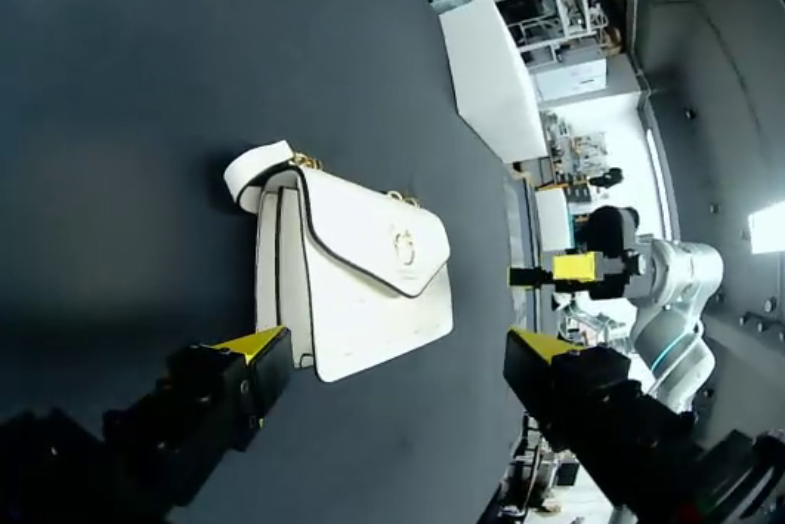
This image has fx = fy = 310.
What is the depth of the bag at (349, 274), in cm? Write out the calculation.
Real span ≈ 13.3 cm
Endpoints: (329, 173), (369, 368)
Span in pixels = √((369 - 329)² + (368 - 173)²) = 199 px
Depth = focal length × real span / span in pixels = 310 × 13.3 / 199 = 20.7 cm
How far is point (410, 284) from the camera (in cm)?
24.5
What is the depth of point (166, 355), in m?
0.134
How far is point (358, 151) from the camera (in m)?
0.319
